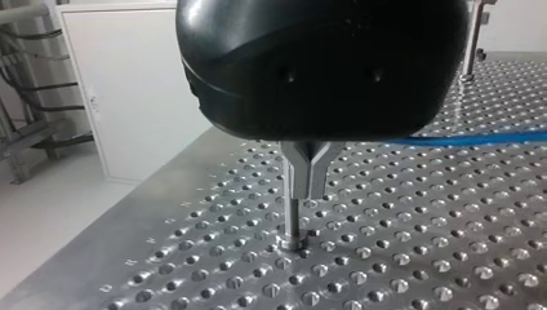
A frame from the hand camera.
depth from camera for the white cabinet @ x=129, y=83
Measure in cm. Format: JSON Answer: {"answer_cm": 145.1}
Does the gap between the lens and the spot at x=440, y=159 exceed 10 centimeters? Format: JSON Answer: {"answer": true}
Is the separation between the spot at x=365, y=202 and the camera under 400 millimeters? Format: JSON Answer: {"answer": true}
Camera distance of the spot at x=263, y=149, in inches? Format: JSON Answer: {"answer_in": 13.6}
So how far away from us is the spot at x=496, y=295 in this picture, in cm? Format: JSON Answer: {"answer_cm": 18.7}
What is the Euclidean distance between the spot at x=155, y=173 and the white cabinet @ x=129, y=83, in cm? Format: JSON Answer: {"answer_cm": 125.8}
